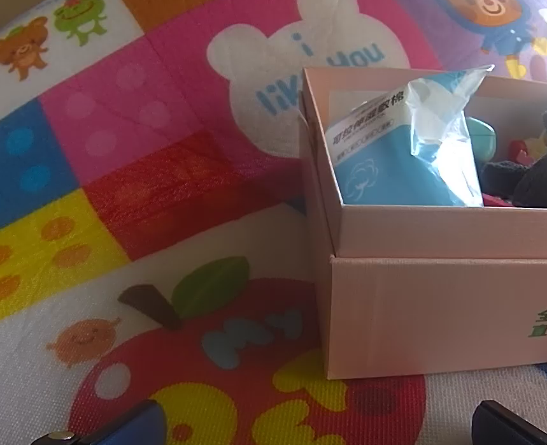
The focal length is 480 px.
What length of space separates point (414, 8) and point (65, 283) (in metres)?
0.341

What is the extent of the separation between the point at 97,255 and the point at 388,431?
174mm

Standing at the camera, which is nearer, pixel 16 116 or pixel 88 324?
pixel 88 324

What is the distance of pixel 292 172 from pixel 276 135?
0.040 metres

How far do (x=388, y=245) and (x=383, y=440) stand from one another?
64mm

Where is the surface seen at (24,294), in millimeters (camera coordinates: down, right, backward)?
(32, -128, -218)

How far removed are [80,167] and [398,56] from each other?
0.256 meters

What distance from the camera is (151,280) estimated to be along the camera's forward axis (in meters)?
0.221

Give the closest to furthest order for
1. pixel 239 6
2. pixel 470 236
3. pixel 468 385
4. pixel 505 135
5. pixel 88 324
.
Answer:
1. pixel 470 236
2. pixel 468 385
3. pixel 88 324
4. pixel 505 135
5. pixel 239 6

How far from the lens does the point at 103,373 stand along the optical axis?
0.171 m

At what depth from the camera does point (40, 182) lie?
1.000 feet

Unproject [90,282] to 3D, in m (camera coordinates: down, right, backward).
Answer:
(0.027, -0.091, -0.224)

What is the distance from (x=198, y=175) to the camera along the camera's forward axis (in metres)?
0.309

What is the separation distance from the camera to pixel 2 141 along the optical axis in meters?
0.317

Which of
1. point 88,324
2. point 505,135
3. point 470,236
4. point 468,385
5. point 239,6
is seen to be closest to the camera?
point 470,236

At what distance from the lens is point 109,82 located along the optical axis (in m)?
0.341

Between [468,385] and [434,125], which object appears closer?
[468,385]

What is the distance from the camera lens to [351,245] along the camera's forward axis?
0.135 meters

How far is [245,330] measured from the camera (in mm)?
189

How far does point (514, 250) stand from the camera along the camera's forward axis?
0.134 meters

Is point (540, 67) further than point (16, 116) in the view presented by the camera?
Yes

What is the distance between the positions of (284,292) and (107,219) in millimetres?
129

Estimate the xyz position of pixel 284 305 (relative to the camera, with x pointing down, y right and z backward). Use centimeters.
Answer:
(3.5, 0.5, -20.1)
